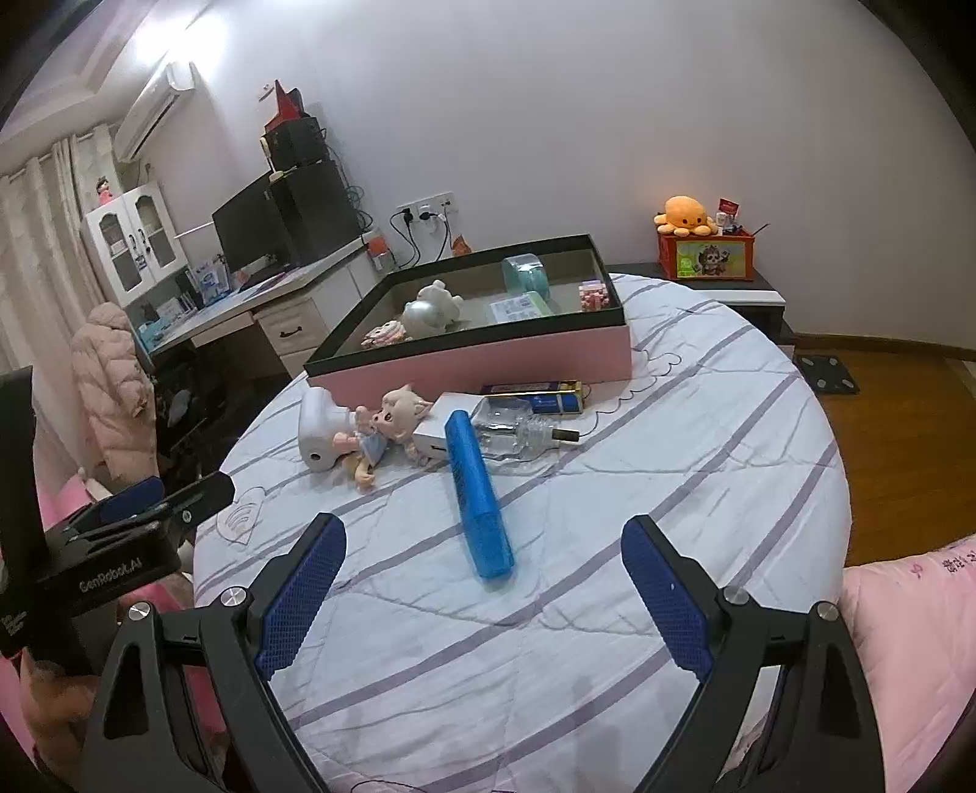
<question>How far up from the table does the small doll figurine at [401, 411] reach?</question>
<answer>Approx. 3.4 cm.</answer>
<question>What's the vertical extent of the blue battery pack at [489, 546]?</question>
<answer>Approx. 3.3 cm.</answer>
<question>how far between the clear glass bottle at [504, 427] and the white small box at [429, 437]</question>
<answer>Approx. 5.2 cm.</answer>
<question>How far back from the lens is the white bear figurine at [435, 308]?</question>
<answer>Approx. 38.6 cm.</answer>
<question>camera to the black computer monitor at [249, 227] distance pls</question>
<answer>Approx. 133.5 cm.</answer>
